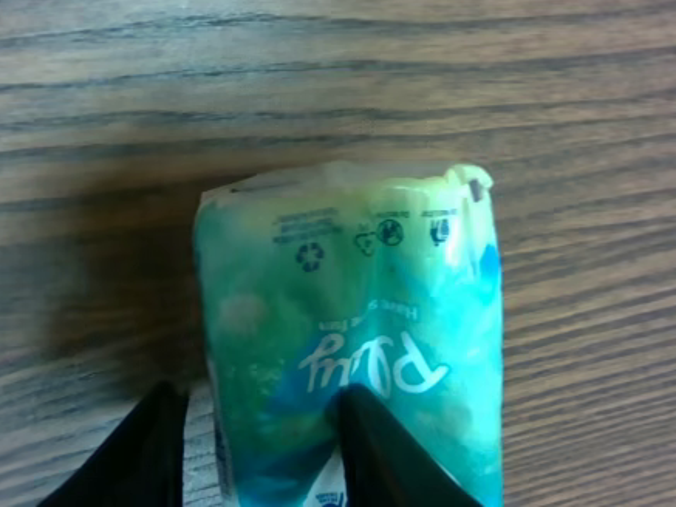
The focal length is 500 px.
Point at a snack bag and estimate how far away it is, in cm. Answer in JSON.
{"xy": [348, 246], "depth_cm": 7.8}
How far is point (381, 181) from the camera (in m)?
0.080
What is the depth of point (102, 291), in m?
0.100
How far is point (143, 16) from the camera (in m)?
0.093
